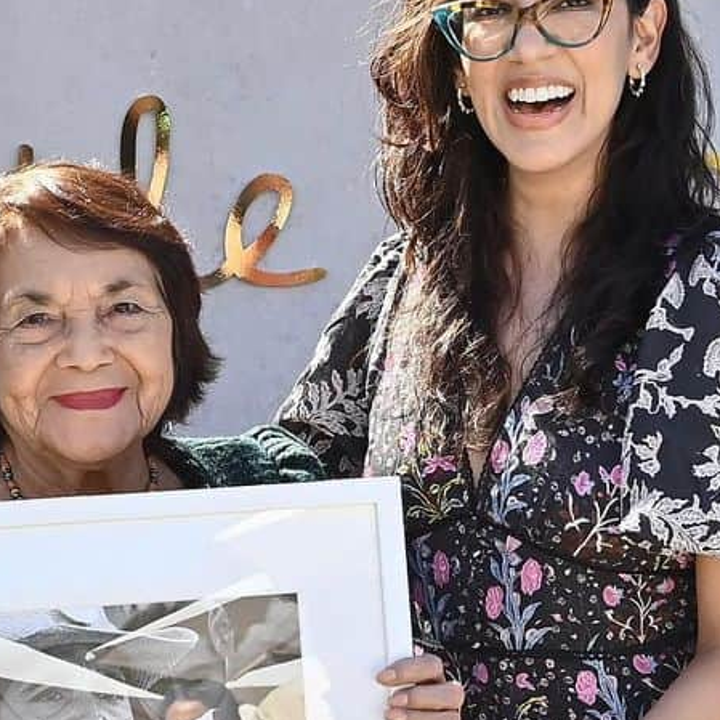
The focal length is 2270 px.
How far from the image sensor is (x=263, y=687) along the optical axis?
2127mm

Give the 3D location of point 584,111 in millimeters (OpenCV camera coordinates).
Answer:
(236, -262, 2407)

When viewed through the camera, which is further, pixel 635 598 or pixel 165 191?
pixel 165 191

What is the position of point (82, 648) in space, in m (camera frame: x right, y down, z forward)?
(-0.26, 0.27, 2.11)

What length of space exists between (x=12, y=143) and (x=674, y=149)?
203cm

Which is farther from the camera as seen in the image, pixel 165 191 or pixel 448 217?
pixel 165 191

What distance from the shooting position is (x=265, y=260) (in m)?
4.36

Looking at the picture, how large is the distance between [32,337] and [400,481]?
0.40 meters

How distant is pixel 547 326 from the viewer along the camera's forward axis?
2440 millimetres

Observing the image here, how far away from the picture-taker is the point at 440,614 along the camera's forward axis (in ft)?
7.88

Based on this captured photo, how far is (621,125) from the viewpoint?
2.52 meters

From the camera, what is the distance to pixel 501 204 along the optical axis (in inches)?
103

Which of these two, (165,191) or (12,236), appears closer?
(12,236)

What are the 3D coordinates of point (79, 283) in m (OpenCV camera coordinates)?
(-0.28, -0.08, 2.27)

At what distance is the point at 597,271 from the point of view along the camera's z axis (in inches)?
94.5

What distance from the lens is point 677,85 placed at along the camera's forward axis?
252 cm

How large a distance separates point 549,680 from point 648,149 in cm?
59

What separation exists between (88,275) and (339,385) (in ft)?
1.59

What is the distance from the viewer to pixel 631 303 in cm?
235

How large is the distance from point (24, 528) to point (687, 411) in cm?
66

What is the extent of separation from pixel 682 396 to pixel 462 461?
26 cm
